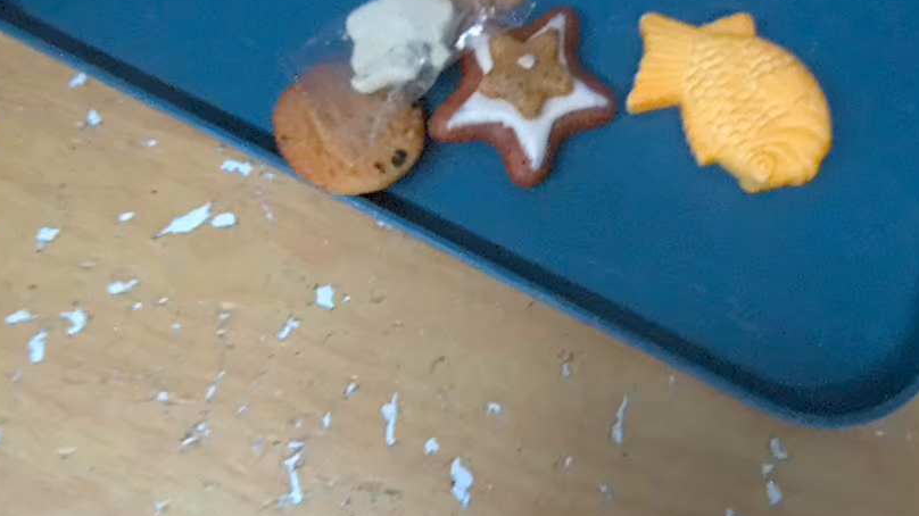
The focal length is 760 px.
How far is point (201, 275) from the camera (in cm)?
21.7
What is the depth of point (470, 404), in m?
0.208
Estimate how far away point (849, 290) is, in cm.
21.1
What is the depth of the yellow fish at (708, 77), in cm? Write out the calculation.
Actual span ~ 6.1 cm
Opposite edges: (640, 26), (821, 162)
Apparent span = sqrt((821 - 640)**2 + (162 - 26)**2) = 226 px
Depth = focal length * actual span / apparent span = 760 * 6.1 / 226 = 20.5 cm
